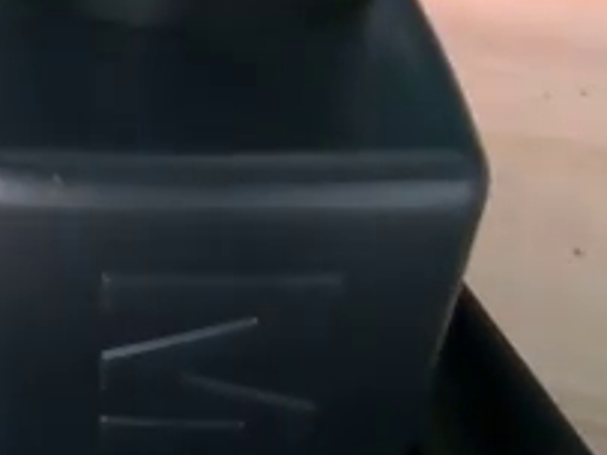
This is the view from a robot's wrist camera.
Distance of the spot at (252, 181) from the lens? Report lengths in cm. 6.4 centimetres
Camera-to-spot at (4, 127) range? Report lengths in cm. 6.2 centimetres
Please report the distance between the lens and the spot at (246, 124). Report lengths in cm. 6.7 centimetres
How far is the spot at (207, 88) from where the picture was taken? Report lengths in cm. 6.9 centimetres
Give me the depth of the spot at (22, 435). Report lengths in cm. 7.4 centimetres
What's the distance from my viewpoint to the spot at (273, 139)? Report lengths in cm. 6.6 centimetres
